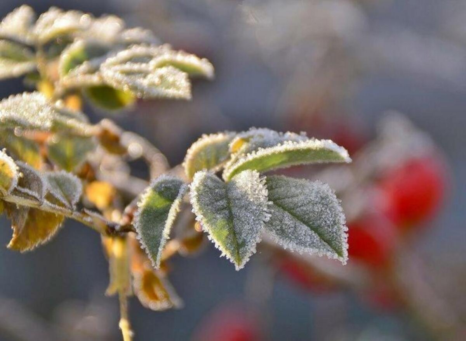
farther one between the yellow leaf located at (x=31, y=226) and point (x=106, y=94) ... point (x=106, y=94)
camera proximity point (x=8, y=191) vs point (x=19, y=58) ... point (x=8, y=191)
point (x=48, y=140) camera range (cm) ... 32.0
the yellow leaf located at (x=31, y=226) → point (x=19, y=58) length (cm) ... 8.5
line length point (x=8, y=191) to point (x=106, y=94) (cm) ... 8.7
